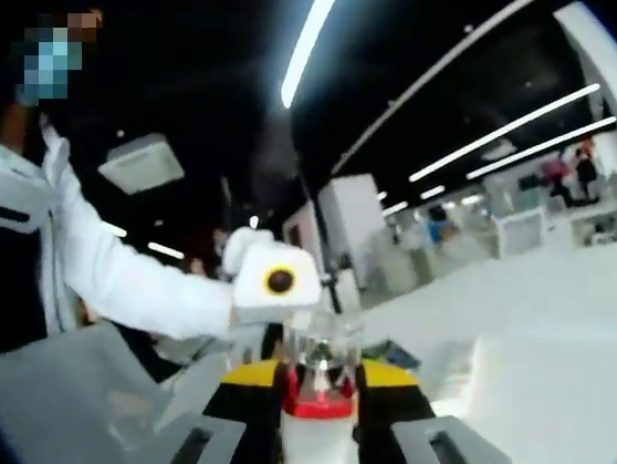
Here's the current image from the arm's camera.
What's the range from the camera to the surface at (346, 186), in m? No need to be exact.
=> Around 4.72m
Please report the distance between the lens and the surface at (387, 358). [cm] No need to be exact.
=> Around 34cm
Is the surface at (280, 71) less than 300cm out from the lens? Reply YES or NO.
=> YES
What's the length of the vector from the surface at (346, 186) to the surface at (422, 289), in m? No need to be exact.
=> Around 4.15m
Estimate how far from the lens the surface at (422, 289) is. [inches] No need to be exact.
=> Around 29in
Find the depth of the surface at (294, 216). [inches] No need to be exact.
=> Around 37in
